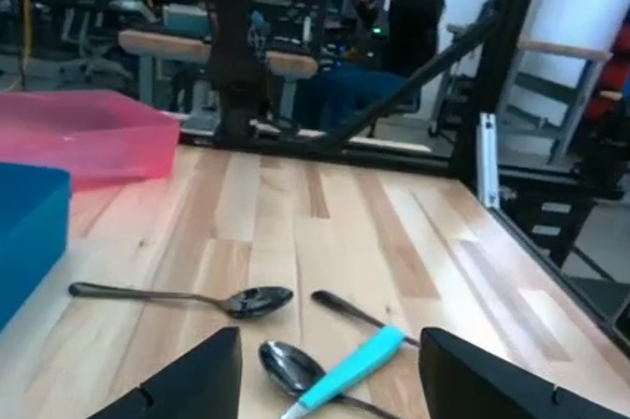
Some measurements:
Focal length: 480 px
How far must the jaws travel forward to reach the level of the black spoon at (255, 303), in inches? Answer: 9.2 in.
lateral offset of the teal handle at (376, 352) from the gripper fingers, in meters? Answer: 0.050 m to the right.
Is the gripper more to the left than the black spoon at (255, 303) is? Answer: No.
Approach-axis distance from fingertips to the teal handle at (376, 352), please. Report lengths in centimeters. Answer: 19.0 cm.
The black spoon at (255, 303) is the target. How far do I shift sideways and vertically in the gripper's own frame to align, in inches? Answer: 1.4 in to the left / 3.7 in down.
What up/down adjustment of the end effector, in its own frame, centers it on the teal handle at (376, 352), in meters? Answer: 0.111 m down.
